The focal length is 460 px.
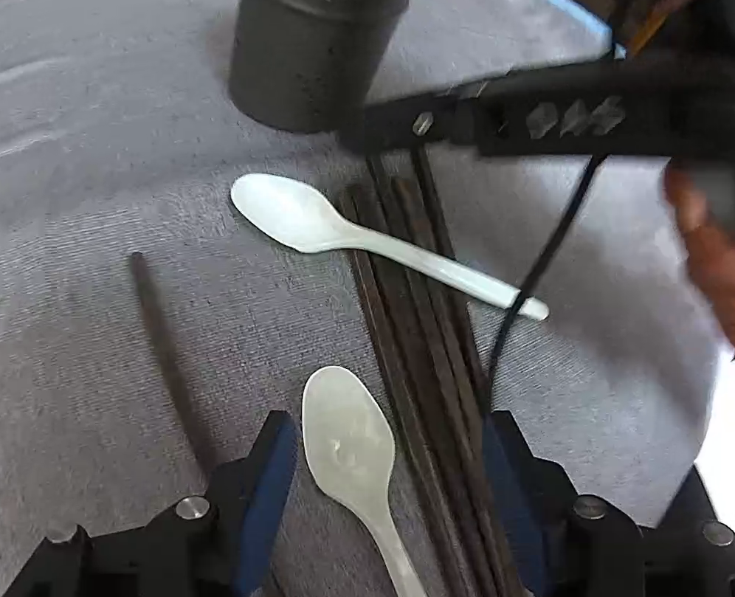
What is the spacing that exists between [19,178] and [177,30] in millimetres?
151

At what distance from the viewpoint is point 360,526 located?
15.7cm

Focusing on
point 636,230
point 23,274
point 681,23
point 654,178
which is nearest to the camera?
point 681,23

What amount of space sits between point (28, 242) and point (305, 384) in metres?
0.141

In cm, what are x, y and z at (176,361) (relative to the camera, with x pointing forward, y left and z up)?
(16.4, 7.4, -2.4)

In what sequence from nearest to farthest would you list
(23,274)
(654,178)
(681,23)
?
(681,23) → (23,274) → (654,178)

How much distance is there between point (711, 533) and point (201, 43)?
0.333m

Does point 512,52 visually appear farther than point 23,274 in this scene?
Yes

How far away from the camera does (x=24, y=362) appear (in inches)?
5.54

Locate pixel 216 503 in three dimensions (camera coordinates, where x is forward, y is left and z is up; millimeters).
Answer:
(81, 30, -41)

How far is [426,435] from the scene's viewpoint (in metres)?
0.184

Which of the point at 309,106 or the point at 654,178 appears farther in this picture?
the point at 654,178

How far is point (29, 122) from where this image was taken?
18.3 centimetres

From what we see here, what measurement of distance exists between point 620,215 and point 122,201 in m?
0.336

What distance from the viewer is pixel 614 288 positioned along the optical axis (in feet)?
0.881

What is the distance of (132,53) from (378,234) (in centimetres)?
19.8

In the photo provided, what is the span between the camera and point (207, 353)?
6.70 inches

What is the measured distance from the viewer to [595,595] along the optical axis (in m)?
0.051

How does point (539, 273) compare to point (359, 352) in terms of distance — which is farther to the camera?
point (539, 273)

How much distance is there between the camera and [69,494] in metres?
0.128

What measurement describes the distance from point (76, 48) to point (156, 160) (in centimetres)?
12.9

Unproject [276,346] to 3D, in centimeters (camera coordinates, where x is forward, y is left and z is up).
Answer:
(18.1, 3.7, -1.9)

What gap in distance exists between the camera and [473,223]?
24.8 cm
